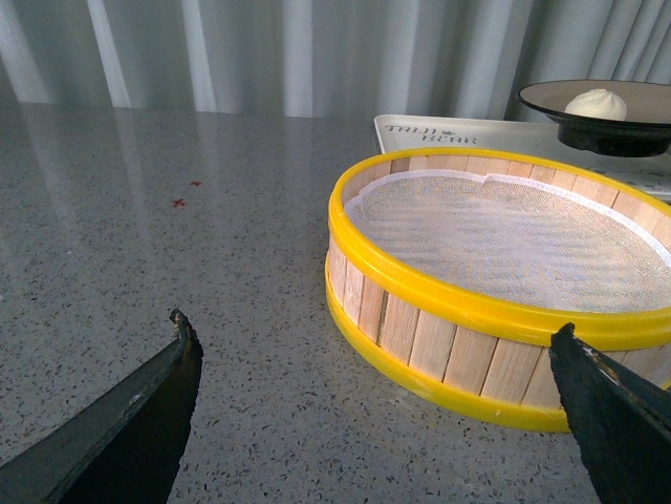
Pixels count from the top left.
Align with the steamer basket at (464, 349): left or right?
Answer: Aligning the TCP with the steamer basket requires a shift to the right.
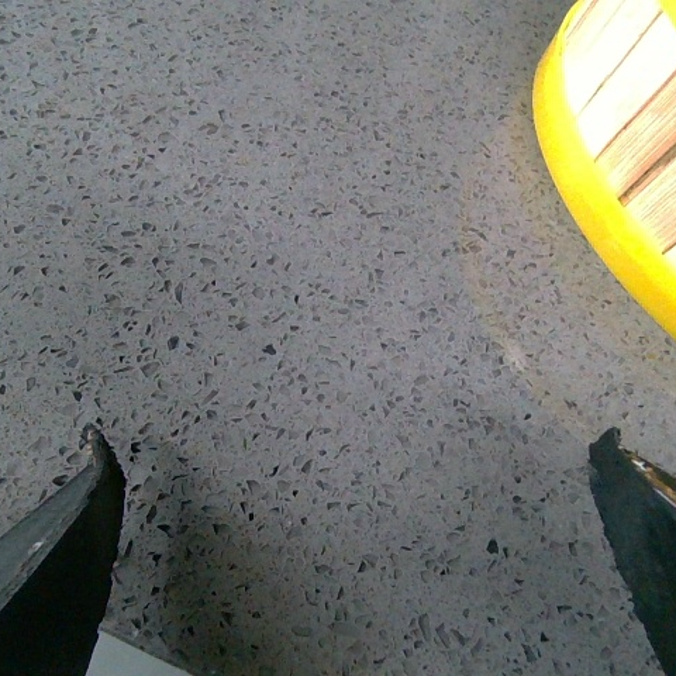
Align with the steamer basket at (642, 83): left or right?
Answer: Aligning the TCP with the steamer basket requires a shift to the right.
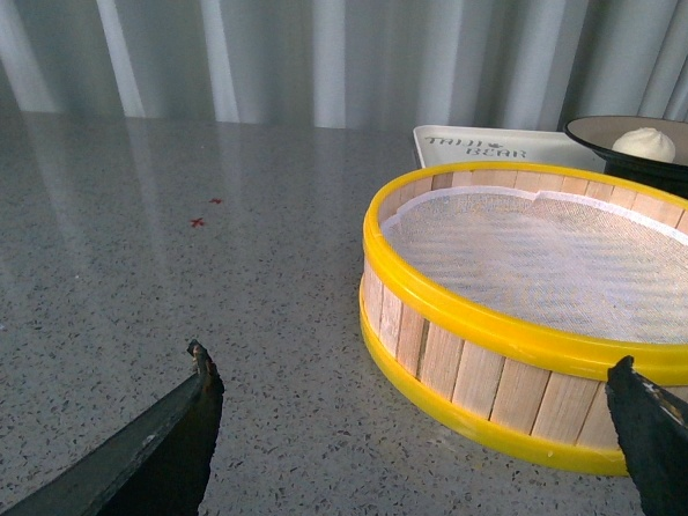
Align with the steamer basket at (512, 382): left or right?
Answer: Aligning the TCP with the steamer basket requires a shift to the right.
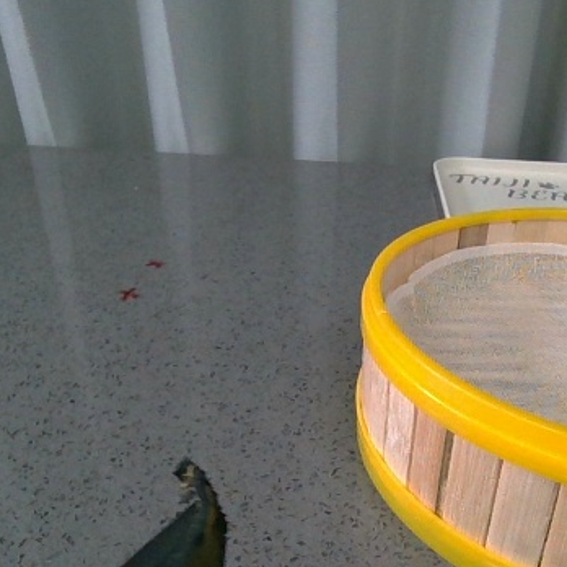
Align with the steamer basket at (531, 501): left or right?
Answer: Aligning the TCP with the steamer basket requires a shift to the right.
